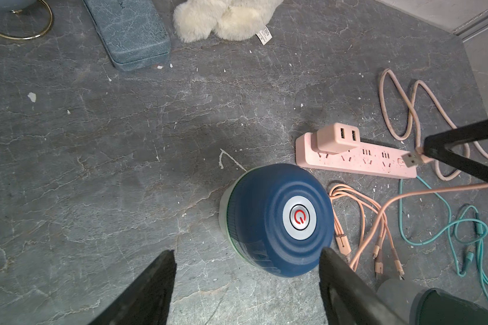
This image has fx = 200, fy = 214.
Should the gripper move right or left so that it ends up closer to the pink adapter at [332, 149]?
A) left
B) right
B)
Moving the navy blue domed grinder at [275, 218] toward the pink adapter at [332, 149]: up or down, as seen in the picture?
A) up
B) down
A)
To line up with the navy blue domed grinder at [275, 218], does the gripper go right or left?
A) left
B) right
B)
Looking at the pink adapter at [332, 149], would the navy blue domed grinder at [275, 218] have to come closer to the camera or go farther from it to end up there?
A) farther
B) closer
A)
